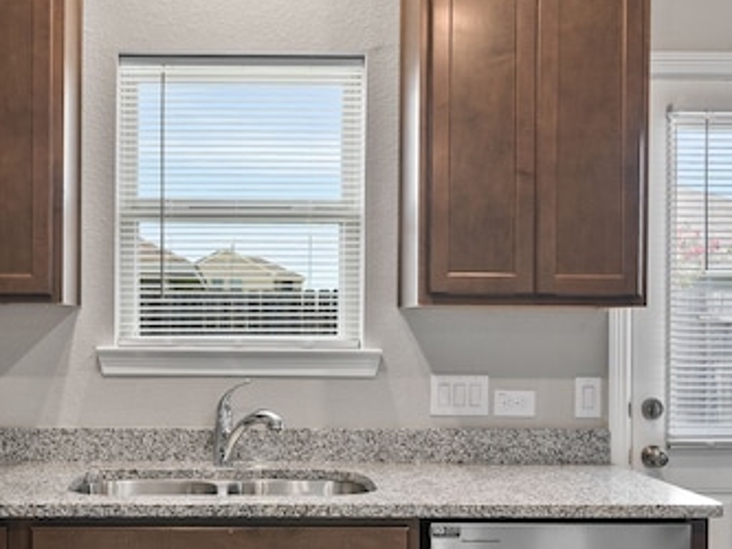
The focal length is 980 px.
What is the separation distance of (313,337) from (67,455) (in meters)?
0.85

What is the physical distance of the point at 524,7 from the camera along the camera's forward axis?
2.76 metres

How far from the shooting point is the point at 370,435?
301 centimetres

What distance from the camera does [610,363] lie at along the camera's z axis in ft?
10.3

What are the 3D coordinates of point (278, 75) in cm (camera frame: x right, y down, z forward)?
(-28, -62, 309)

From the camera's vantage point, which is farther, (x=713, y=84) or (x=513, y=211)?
(x=713, y=84)

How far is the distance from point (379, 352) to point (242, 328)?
0.43 metres

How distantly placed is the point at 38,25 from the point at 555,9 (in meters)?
1.39

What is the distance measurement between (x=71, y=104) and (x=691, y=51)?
192 cm

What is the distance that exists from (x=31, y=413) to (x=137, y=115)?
983 millimetres

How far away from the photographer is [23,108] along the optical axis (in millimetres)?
2575

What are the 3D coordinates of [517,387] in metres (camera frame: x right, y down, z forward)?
(0.46, 0.35, 3.10)

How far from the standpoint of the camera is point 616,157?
2.77 meters

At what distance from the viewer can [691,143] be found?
127 inches

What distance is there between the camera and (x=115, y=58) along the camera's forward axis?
2.99 metres

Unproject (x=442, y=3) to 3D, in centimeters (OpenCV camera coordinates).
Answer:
(20, -73, 275)

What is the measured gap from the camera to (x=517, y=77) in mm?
2752

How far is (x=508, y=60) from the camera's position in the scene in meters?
2.75

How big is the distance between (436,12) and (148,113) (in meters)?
0.93
